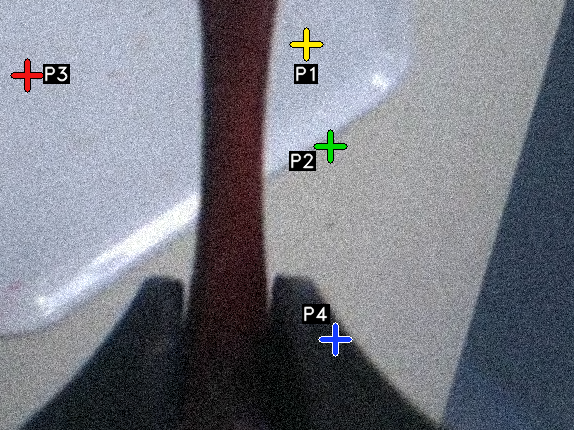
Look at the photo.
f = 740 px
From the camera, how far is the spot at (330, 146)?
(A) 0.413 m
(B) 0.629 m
A
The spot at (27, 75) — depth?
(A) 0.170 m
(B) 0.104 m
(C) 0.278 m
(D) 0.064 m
C
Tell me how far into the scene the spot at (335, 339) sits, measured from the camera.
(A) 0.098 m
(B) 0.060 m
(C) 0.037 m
A
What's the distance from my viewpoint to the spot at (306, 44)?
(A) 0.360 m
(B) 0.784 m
A
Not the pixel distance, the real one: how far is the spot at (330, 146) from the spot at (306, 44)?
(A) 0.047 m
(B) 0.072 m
B
